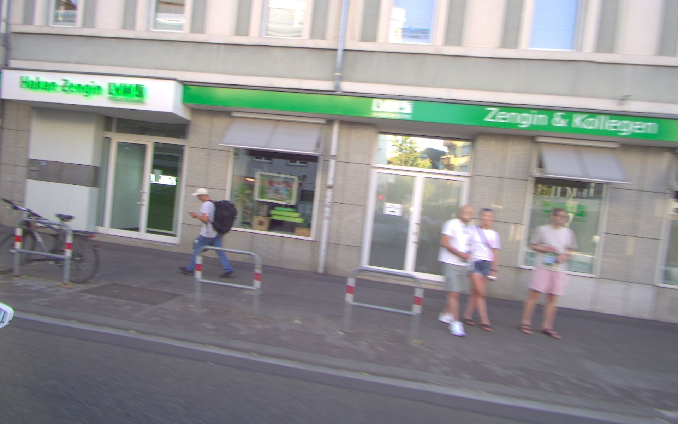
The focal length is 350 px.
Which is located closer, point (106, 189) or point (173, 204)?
point (106, 189)

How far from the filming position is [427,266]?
775 centimetres

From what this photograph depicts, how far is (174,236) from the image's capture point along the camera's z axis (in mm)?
9933

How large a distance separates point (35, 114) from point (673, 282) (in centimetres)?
1478

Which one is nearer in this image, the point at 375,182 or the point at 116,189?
the point at 375,182

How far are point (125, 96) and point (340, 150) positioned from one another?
4810 millimetres

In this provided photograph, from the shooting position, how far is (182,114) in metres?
7.85

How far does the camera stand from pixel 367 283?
285 inches

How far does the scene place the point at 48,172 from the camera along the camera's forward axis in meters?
8.87

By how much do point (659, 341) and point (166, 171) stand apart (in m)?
11.6

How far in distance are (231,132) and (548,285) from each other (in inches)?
258

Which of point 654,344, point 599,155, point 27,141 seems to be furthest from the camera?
point 27,141

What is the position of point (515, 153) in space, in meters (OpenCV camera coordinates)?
(3.56, -1.34, 7.11)

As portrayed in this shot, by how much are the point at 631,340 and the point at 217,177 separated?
8.29 meters

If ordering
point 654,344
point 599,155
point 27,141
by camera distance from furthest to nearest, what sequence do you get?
point 27,141, point 599,155, point 654,344

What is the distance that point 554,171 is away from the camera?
6.44m

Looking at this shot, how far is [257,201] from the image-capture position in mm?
8986

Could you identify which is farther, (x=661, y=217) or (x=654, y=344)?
(x=661, y=217)

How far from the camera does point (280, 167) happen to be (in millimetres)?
16006

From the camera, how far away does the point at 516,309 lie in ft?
21.1

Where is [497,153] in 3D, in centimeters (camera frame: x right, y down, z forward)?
(321, -134, 714)

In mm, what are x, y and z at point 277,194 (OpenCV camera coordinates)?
(-1525, -628, 8455)

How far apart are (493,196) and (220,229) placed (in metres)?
5.43
